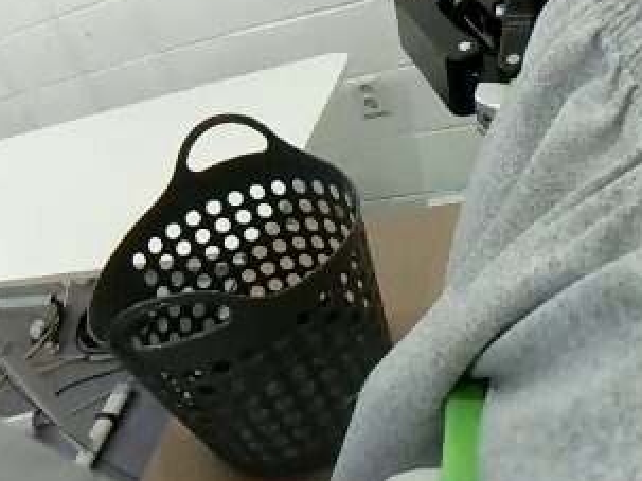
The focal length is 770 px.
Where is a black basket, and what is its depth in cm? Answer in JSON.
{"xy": [234, 299], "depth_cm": 53.2}
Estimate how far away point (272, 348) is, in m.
0.540
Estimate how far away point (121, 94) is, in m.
2.033
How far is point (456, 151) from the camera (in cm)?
193.0
